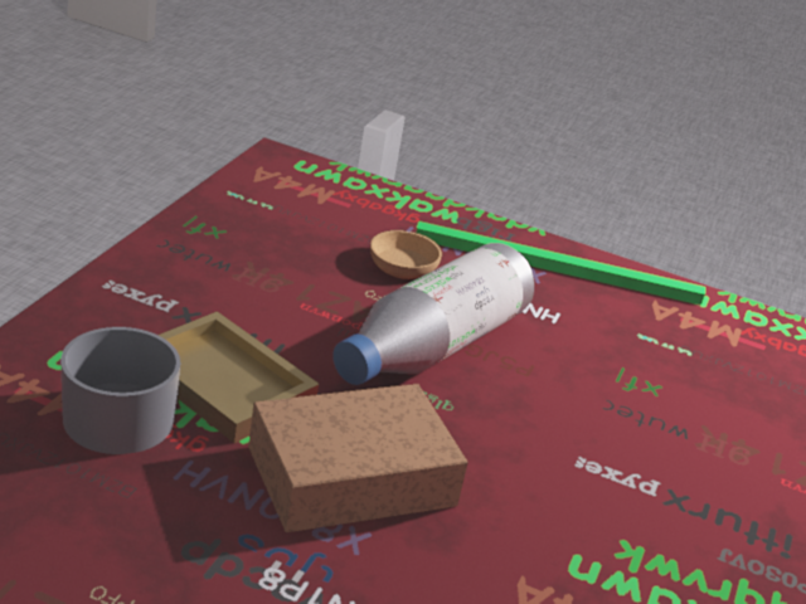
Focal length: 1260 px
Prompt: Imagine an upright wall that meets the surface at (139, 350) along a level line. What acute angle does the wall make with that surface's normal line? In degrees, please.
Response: 88

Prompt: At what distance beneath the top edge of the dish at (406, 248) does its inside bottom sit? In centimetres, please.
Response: 1.3

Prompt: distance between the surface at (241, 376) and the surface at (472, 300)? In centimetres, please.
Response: 16.7

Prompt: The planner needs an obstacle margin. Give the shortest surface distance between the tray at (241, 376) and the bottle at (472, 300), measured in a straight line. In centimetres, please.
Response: 1.8

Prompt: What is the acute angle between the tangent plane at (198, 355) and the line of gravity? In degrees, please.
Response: 90

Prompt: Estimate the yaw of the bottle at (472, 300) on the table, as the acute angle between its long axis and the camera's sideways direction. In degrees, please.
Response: 51

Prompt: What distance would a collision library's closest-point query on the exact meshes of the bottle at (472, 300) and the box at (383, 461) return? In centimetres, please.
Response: 2.3

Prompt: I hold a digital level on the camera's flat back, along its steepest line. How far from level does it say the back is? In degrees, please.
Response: 58

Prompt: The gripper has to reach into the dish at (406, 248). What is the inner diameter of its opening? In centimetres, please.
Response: 5.2

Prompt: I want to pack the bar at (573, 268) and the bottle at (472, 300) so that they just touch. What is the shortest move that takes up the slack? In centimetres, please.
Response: 6.9

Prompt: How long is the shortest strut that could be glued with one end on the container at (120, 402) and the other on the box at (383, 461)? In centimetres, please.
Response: 4.7

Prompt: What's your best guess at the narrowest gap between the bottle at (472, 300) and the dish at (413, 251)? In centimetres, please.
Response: 2.8

